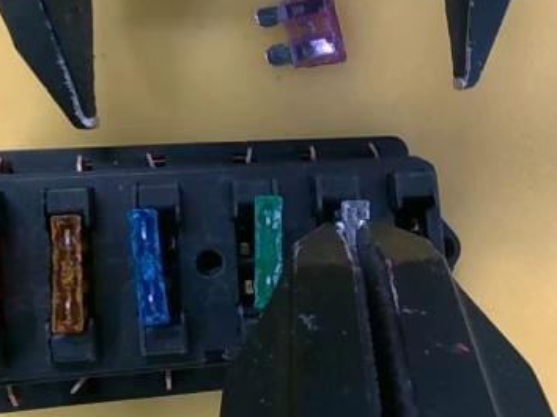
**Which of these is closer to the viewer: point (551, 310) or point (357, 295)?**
point (357, 295)

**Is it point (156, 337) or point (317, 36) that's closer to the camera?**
point (156, 337)

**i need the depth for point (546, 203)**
14.4 cm

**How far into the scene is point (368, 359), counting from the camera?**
6.4 cm

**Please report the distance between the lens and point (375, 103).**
14.4 cm

